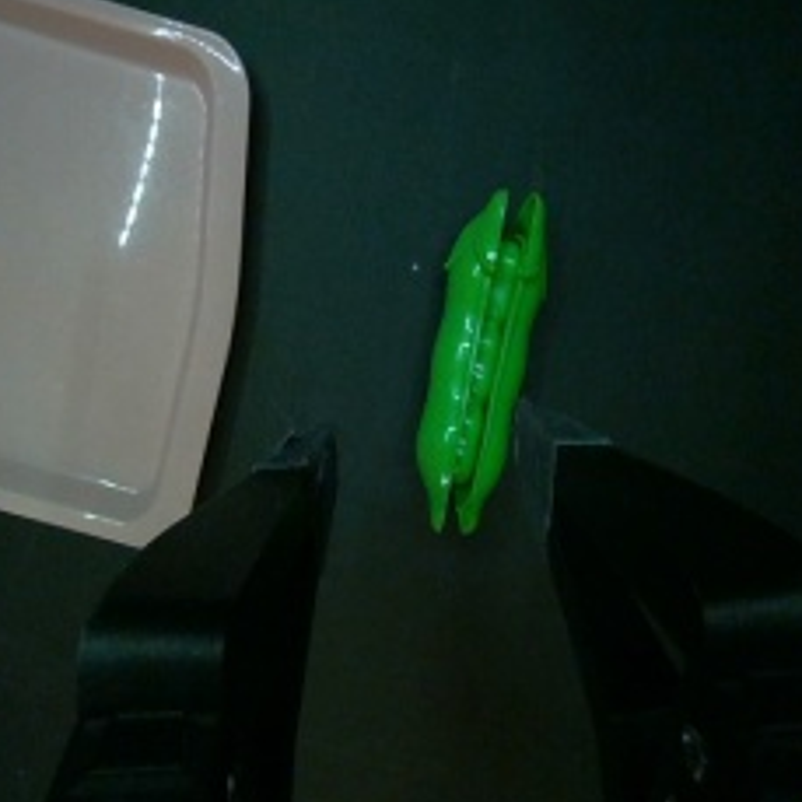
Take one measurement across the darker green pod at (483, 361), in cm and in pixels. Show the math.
Actual size ≈ 3.0 cm
Edges: (434, 353), (524, 368)
Apparent size = √((524 - 434)² + (368 - 353)²) = 91 px
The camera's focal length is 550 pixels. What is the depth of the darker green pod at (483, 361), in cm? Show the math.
Depth = focal length · actual size / apparent size = 550 · 3.0 / 91 = 18.1 cm
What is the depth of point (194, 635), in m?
0.07
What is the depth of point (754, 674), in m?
0.07
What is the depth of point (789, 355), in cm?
19.2
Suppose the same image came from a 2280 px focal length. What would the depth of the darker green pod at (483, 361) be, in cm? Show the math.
Depth = focal length · actual size / apparent size = 2280 · 3.0 / 91 = 75.2 cm
